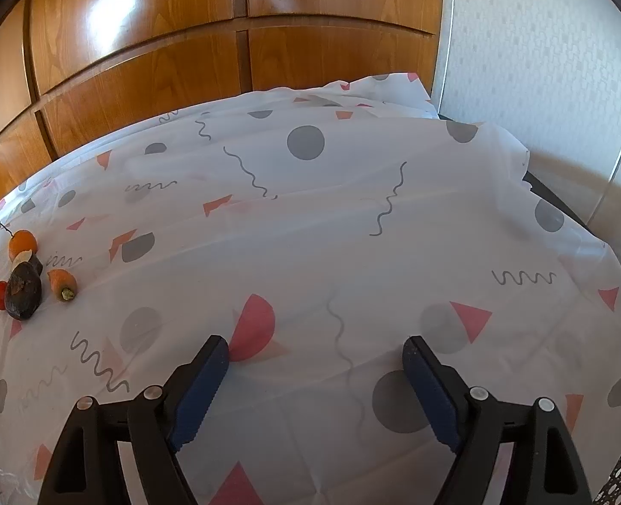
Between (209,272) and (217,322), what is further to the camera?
(209,272)

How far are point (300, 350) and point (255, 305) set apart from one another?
0.034 m

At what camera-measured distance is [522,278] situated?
0.139 meters

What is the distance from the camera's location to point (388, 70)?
0.400 metres

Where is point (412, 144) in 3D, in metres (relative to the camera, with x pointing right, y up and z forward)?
(0.083, 0.089, 0.191)

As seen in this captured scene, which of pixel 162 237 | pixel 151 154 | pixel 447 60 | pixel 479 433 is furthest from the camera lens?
pixel 447 60

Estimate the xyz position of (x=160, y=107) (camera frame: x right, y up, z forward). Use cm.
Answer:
(-24.2, 23.7, 33.0)

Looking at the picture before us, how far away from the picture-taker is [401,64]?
394mm

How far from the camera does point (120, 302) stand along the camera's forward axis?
13.0 centimetres

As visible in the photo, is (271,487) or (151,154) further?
(151,154)

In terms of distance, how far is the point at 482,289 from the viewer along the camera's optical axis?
0.134 m

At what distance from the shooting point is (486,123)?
171 mm

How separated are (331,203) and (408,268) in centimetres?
7.3

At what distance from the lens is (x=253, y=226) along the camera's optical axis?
6.81 inches

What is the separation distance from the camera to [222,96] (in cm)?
35.8

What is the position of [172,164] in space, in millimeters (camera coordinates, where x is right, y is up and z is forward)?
(-147, 95, 243)

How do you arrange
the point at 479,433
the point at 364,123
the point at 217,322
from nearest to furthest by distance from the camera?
the point at 479,433, the point at 217,322, the point at 364,123

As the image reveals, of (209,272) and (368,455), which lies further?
(209,272)

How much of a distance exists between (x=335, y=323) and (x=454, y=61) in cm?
55.7

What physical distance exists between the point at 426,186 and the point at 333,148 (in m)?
0.082

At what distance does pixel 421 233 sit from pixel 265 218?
0.349 feet

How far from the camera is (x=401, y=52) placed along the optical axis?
14.82 inches

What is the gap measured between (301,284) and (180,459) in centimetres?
10.6
